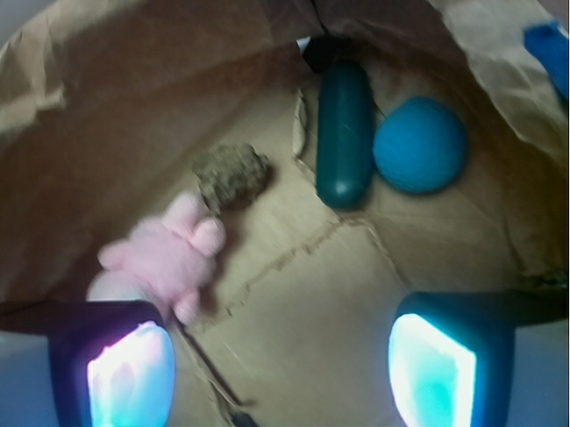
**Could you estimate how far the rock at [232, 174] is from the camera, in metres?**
around 0.138 m

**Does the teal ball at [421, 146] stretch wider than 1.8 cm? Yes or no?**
yes

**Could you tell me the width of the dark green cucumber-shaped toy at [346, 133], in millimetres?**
around 25 mm

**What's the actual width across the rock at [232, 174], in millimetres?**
around 33 mm

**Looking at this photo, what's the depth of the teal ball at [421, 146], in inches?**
around 4.7 in

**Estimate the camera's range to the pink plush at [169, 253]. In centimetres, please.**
around 13.4 cm

